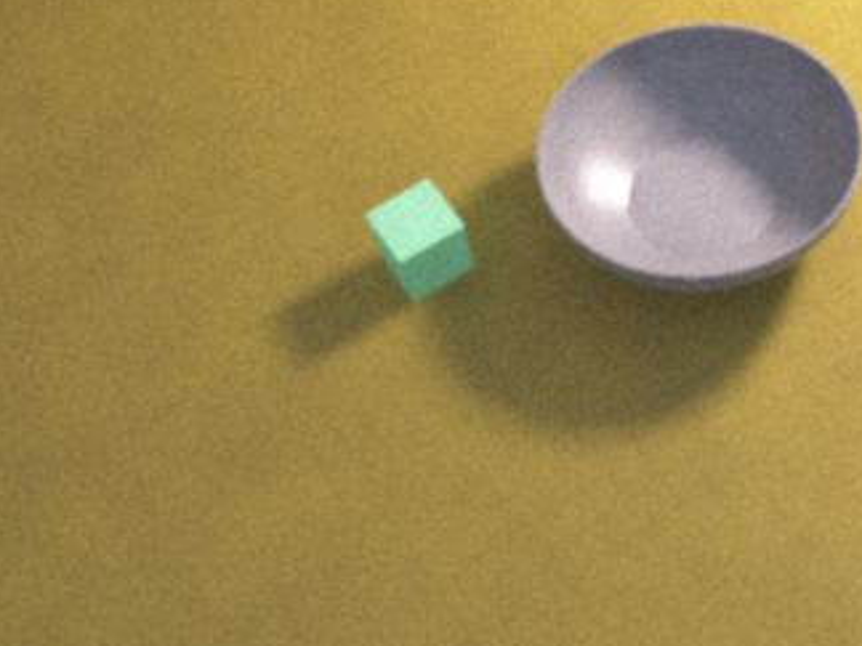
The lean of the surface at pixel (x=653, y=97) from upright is 51°.
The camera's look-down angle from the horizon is 57°.
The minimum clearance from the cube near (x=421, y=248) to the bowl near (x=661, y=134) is 4.6 centimeters.
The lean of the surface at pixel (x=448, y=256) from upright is 0°.
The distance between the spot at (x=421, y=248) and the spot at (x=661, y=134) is 16.0 centimeters.
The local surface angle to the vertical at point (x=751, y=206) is 90°.
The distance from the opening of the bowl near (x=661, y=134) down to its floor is 4.8 centimeters.
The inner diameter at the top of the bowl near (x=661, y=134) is 16.5 centimeters.
